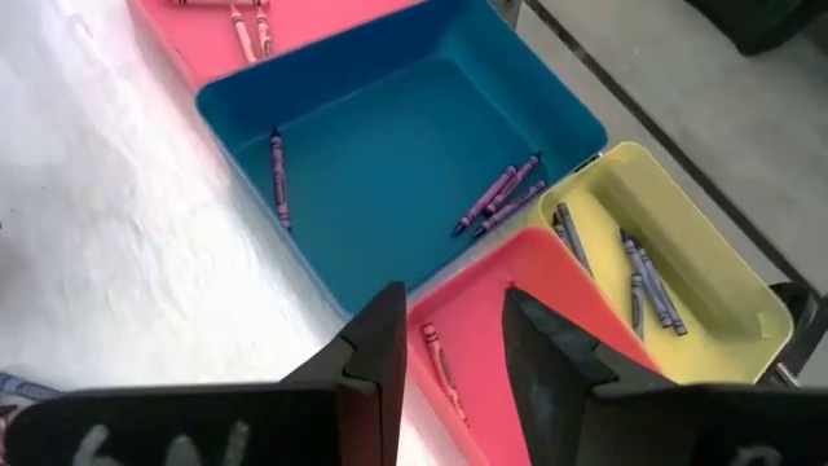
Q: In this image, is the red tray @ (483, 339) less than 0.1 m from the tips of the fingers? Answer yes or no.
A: No
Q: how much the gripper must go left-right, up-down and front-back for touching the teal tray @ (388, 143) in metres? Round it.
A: 0.04 m to the left / 0.00 m up / 0.27 m forward
